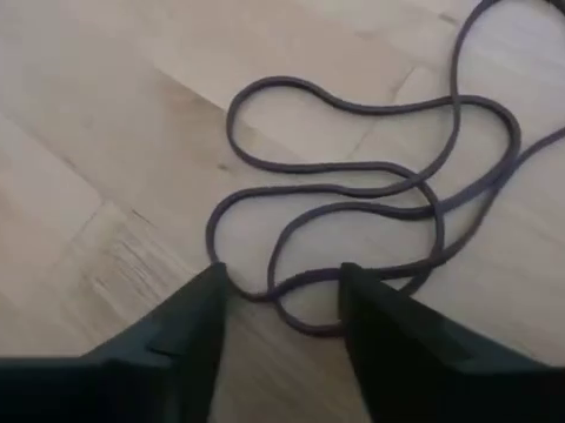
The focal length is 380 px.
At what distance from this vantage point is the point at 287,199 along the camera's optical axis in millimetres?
99

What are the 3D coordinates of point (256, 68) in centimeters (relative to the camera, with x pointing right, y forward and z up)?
(-0.8, 10.8, 4.0)

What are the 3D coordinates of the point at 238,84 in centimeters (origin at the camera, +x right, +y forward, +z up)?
(-1.3, 10.7, 3.6)

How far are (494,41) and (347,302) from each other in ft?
0.253

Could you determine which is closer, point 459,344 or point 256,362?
point 459,344

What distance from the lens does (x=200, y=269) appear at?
98 millimetres

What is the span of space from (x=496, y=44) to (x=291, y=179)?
0.207 ft

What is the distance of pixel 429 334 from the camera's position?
0.227ft

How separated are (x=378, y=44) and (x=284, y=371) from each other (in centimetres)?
8.9

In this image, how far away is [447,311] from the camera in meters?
0.091

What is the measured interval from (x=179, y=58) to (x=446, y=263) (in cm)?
9.2

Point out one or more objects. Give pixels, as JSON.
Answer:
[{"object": "dark rubber band", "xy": [367, 194]}]

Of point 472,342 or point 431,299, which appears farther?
point 431,299

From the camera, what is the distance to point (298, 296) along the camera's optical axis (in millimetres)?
94

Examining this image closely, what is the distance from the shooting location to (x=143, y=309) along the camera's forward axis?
0.097 metres

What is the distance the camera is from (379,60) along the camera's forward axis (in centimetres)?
10.5

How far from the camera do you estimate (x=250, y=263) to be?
0.097 metres

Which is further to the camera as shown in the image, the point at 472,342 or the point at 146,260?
the point at 146,260
